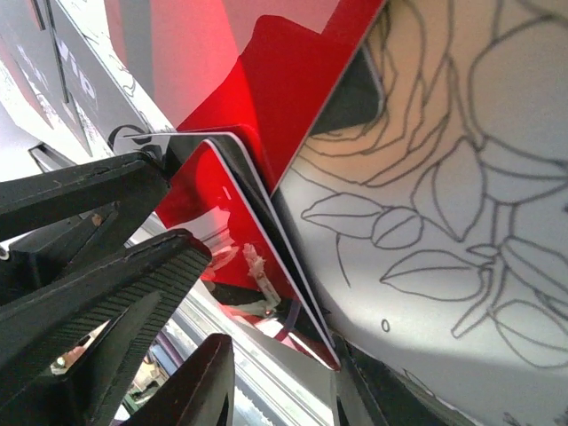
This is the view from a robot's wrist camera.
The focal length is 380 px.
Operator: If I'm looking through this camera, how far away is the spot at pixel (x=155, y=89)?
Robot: Around 8.4 cm.
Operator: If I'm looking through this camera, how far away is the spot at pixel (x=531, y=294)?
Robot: Around 4.0 cm.
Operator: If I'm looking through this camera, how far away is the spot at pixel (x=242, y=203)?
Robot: Around 7.8 cm.
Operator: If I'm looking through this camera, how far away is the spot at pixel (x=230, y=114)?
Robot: Around 6.5 cm.
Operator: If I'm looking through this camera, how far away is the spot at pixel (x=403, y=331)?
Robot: Around 6.3 cm.
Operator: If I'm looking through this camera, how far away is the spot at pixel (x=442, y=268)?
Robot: Around 4.8 cm.
